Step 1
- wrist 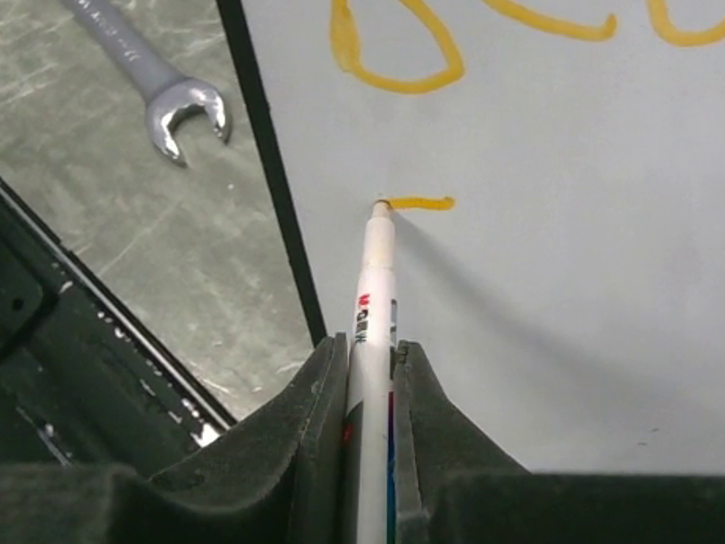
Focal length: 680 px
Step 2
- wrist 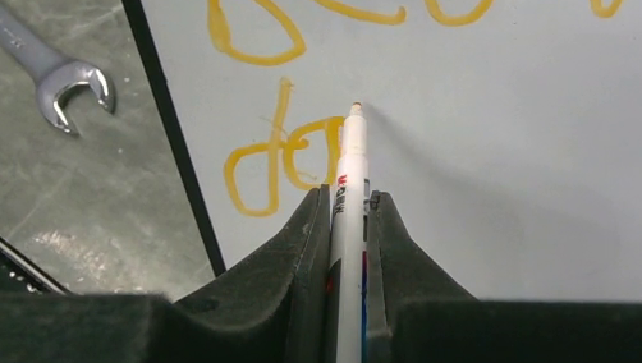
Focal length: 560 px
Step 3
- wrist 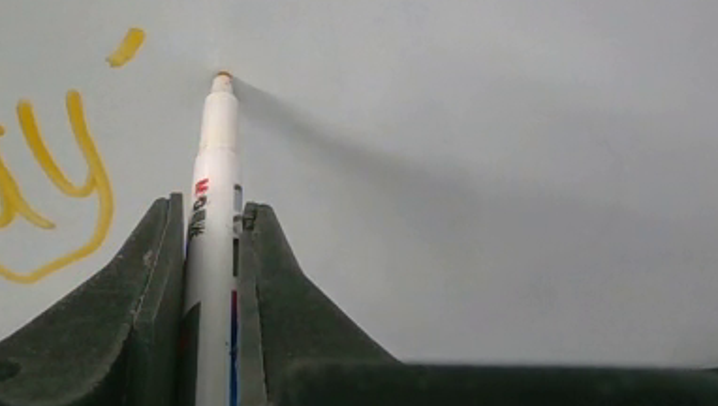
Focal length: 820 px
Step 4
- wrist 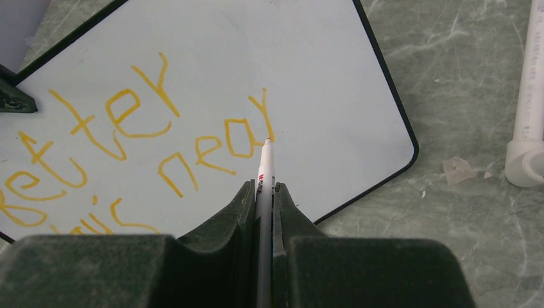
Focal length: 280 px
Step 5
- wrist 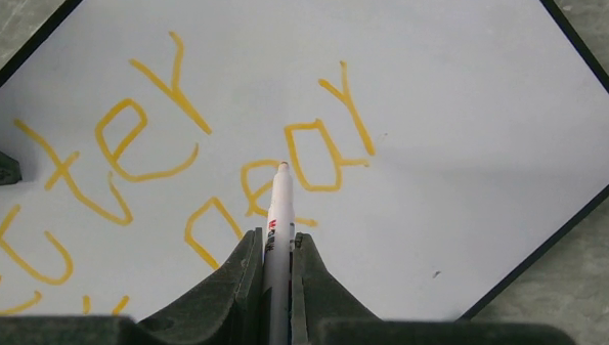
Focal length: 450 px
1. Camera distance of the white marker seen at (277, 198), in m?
The white marker seen at (277, 198) lies at roughly 0.166m from the camera.
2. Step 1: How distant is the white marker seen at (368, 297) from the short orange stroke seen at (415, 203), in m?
Straight-line distance, the short orange stroke seen at (415, 203) to the white marker seen at (368, 297): 0.040m.
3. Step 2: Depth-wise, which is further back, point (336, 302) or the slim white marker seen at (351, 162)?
Seen from the camera, of point (336, 302) and the slim white marker seen at (351, 162) the further one is the slim white marker seen at (351, 162).
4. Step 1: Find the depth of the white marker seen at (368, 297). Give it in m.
The white marker seen at (368, 297) sits 0.154m from the camera.
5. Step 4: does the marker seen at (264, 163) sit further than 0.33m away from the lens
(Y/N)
N
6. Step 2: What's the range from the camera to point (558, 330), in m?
The photo places point (558, 330) at a depth of 0.033m.
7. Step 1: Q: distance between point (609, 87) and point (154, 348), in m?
Point (609, 87) and point (154, 348) are 0.262m apart.
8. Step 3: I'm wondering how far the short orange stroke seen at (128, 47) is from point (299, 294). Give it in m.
The vector from point (299, 294) to the short orange stroke seen at (128, 47) has a length of 0.112m.
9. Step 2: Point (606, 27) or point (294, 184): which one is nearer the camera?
Looking at point (606, 27) and point (294, 184), what sits nearer the lens is point (606, 27).
